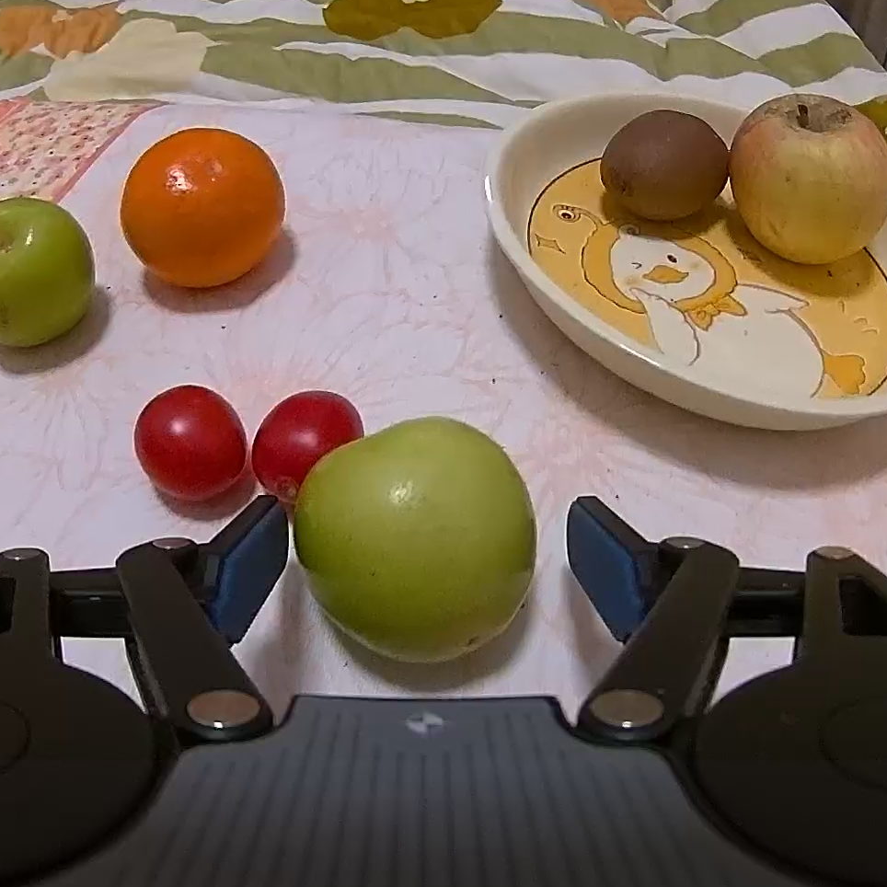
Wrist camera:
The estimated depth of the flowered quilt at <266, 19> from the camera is 89.4 cm.
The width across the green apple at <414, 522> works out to 4.7 cm.
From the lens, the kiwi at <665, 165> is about 25.7 cm away.
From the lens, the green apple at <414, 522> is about 12.0 cm away.
